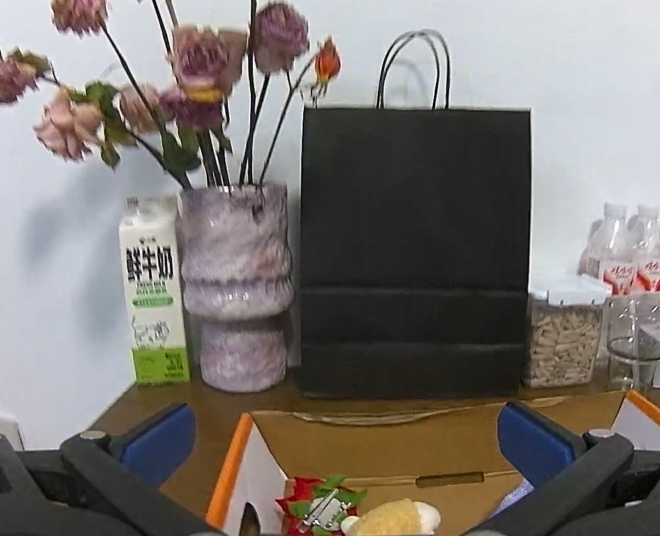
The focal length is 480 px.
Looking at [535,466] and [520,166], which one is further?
[520,166]

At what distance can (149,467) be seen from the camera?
10.9 centimetres

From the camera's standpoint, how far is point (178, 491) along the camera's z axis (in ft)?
1.18

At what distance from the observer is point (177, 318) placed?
56.9 cm

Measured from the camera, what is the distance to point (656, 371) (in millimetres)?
494

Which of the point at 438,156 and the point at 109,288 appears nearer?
the point at 438,156

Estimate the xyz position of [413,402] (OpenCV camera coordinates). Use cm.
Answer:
(9.6, 15.4, 52.9)

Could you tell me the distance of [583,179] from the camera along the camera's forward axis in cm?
58.9

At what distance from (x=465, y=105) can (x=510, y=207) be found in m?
0.18

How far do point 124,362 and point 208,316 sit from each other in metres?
0.27

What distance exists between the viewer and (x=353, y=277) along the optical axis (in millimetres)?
526

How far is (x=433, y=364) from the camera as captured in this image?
1.728 ft

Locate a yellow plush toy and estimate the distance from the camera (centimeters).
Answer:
[396,519], 25.1 centimeters

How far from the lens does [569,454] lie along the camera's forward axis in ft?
0.30

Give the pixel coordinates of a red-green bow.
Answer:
(320, 502)

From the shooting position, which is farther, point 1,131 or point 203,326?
point 1,131

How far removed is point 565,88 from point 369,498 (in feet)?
1.86

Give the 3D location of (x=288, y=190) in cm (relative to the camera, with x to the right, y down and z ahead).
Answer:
(-5.4, -10.0, 61.0)

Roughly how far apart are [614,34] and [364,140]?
0.43 m
